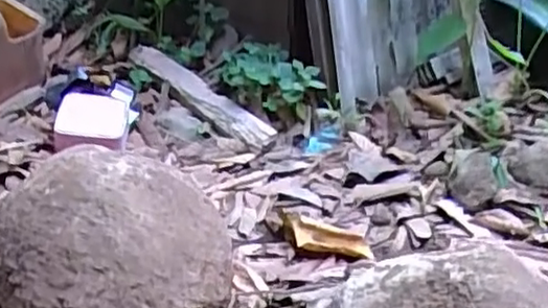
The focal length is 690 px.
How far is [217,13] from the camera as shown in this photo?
140.2 cm

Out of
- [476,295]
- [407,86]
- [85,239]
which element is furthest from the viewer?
[407,86]

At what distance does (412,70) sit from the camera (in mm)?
1353

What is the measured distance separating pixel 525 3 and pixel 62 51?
89.4 cm

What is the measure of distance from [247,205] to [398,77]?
475 mm

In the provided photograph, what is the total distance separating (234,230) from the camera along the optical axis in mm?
998

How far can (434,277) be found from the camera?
1.668 feet

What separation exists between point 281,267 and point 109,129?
14.48 inches

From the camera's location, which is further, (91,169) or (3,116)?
(3,116)

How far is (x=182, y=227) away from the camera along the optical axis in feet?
2.49

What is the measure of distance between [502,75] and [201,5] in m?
0.61

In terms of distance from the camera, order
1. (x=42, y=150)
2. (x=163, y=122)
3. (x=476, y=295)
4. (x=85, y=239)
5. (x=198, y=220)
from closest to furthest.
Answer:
(x=476, y=295) < (x=85, y=239) < (x=198, y=220) < (x=42, y=150) < (x=163, y=122)

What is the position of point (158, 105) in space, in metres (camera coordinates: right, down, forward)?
(-0.209, -0.087, 1.250)

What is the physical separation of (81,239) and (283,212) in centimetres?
38.5

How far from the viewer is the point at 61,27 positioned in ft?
4.75

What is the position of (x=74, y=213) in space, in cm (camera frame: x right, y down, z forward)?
(-20.2, 6.0, 70.3)

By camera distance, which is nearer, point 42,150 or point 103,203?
point 103,203

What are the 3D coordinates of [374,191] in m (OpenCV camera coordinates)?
(0.156, 0.058, 1.074)

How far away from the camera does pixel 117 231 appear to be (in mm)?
695

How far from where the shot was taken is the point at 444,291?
495 millimetres

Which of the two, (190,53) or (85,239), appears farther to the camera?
(190,53)

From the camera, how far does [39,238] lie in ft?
2.29

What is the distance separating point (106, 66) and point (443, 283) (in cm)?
94.7
